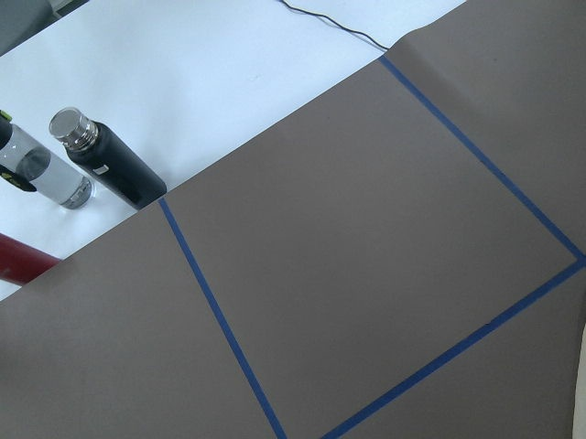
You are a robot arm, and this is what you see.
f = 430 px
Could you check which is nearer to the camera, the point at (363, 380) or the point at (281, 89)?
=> The point at (363, 380) is in front.
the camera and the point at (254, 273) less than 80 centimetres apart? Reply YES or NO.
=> YES
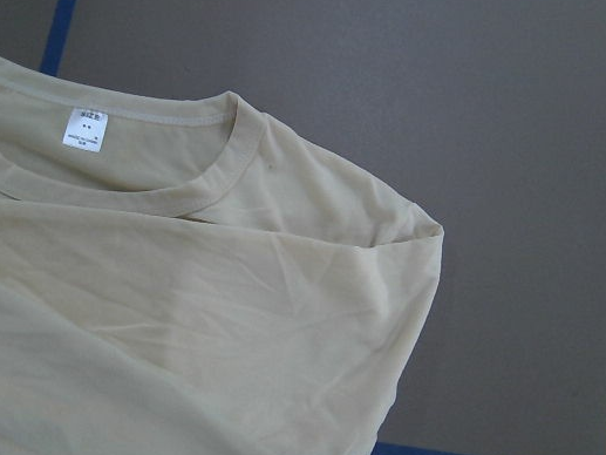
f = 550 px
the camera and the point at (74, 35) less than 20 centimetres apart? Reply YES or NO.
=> NO
